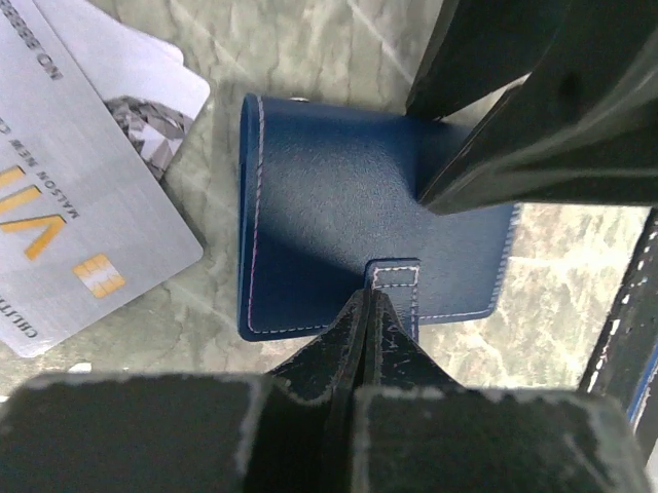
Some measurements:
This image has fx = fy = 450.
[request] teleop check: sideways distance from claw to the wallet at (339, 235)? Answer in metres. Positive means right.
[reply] -0.010
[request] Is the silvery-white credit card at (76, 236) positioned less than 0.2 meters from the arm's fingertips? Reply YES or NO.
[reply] YES
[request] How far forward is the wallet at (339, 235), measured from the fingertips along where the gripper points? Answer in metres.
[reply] 0.012
